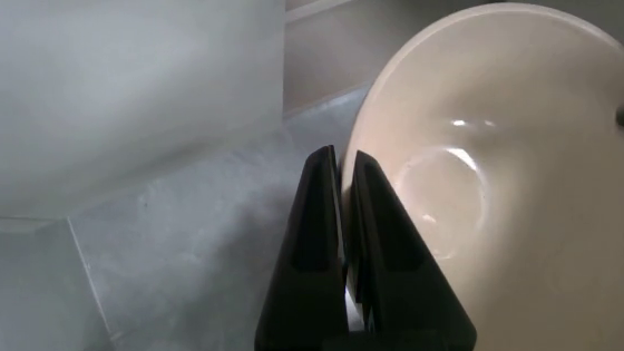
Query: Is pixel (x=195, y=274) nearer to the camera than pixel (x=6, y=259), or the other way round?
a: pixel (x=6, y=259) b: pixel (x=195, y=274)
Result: a
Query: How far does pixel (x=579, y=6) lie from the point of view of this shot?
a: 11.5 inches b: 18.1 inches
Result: b
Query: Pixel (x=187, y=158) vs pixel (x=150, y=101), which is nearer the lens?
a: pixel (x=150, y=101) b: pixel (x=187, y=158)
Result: a
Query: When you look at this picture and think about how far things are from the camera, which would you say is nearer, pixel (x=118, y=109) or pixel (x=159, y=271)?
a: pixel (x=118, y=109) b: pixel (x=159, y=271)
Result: a
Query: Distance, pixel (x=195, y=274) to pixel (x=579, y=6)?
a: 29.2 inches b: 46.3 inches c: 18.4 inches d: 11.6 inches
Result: a
